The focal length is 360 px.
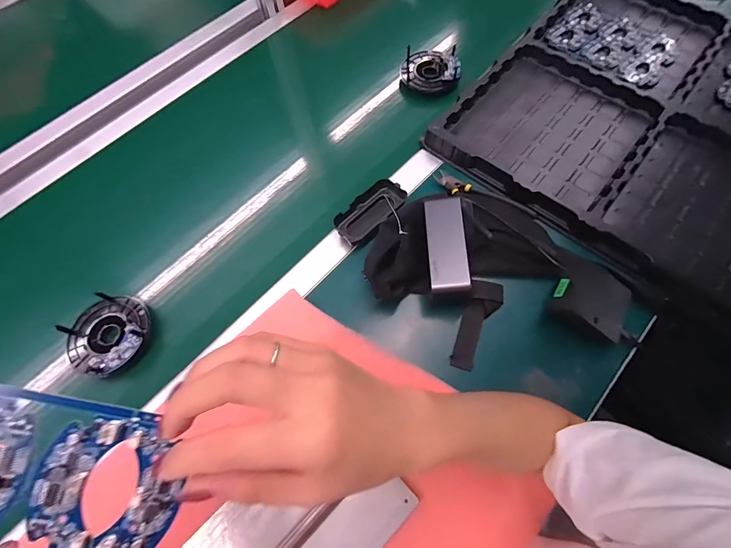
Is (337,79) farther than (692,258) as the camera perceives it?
Yes

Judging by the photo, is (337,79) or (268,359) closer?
(268,359)

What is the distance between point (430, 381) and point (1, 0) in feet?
3.895

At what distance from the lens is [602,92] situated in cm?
58.8

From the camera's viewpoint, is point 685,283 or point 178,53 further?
point 178,53

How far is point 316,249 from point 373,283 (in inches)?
5.70

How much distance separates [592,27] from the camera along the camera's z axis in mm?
655

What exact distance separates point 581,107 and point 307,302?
0.546 meters

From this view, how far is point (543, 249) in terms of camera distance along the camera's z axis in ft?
1.489

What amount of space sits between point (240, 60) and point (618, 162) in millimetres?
735

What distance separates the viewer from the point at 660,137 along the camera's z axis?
1.762 ft

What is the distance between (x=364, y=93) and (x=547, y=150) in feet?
2.285

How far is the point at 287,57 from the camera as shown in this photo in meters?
0.831

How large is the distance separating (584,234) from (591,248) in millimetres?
21

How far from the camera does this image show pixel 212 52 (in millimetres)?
717

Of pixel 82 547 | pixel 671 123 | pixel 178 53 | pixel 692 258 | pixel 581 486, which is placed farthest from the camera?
pixel 178 53

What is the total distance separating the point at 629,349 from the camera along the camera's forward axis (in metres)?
0.426

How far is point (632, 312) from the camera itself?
0.432m

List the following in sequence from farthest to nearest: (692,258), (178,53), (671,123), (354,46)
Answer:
(354,46) → (178,53) → (671,123) → (692,258)

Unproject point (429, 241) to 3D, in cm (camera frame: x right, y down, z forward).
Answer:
(7.8, -4.0, 43.7)

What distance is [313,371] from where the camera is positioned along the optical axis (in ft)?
0.584

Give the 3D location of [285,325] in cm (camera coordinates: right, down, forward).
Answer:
(-9.6, 6.1, 42.5)

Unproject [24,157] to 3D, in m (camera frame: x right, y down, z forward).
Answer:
(-0.578, -0.197, 0.606)
